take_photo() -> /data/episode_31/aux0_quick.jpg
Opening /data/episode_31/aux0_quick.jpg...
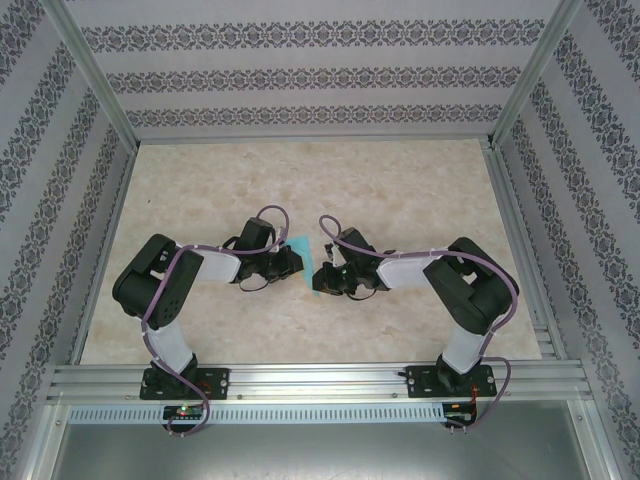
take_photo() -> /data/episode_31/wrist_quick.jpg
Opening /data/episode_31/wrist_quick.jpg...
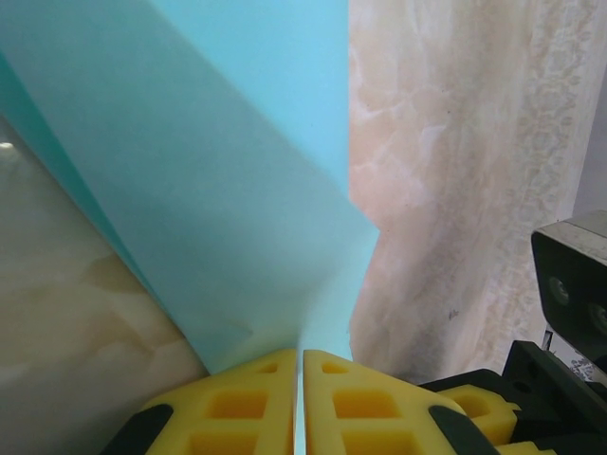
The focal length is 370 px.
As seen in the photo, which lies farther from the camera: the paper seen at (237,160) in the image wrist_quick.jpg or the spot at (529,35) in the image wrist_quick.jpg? spot at (529,35) in the image wrist_quick.jpg
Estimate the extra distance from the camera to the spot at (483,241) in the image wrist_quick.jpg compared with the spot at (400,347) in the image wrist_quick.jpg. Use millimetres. 58
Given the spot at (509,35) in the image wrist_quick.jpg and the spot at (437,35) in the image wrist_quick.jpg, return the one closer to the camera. spot at (437,35) in the image wrist_quick.jpg
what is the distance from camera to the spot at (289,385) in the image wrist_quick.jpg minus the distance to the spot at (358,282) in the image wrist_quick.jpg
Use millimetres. -46
